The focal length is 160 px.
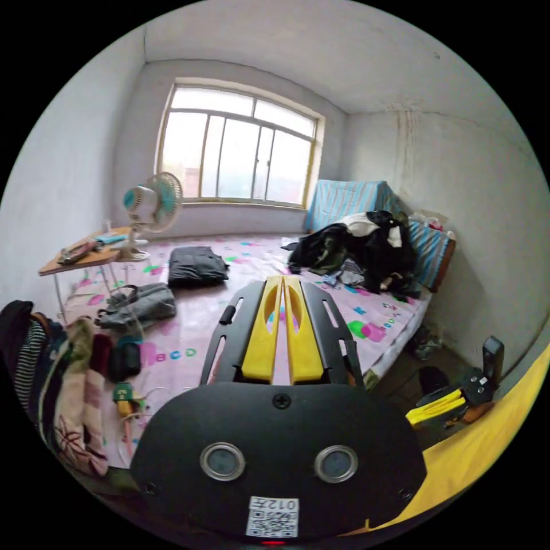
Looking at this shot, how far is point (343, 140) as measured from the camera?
9.795 ft

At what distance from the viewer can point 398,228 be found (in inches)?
66.80

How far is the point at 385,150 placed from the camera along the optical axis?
2.315 metres

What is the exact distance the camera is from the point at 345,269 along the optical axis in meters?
1.789

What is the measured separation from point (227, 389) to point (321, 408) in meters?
0.035

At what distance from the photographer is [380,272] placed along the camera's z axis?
172.0 centimetres

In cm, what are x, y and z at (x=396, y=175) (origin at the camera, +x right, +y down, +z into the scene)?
(247.0, -213.5, 234.7)

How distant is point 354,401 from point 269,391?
0.106 ft

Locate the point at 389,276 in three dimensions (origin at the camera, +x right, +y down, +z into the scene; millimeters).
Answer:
(1424, -29, 1732)

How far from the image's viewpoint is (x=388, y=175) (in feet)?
8.084

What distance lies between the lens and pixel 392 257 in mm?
1776

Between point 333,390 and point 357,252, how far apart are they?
206.5cm

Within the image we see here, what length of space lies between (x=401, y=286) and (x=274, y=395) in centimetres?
223.9

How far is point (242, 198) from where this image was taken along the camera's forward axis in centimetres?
298.3

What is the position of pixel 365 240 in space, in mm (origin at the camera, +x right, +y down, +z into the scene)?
(1106, -471, 1802)

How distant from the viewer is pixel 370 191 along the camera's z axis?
92.94 inches
